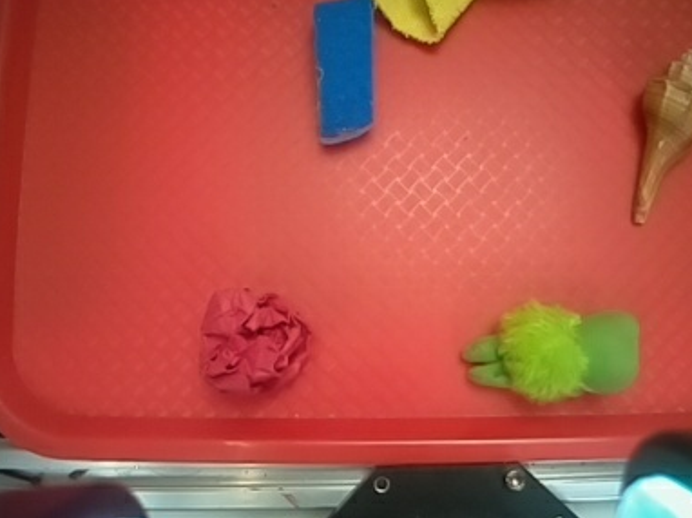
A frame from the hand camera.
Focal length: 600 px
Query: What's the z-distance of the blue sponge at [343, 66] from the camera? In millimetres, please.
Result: That's 278 millimetres.
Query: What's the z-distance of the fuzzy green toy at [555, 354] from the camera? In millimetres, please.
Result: That's 252 millimetres.
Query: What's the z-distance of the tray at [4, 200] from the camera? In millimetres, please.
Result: That's 277 millimetres.
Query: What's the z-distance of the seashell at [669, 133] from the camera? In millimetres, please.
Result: That's 281 millimetres.
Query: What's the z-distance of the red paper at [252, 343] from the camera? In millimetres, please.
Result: That's 245 millimetres.
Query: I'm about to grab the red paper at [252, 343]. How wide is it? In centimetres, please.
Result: I'd estimate 4.6 centimetres.
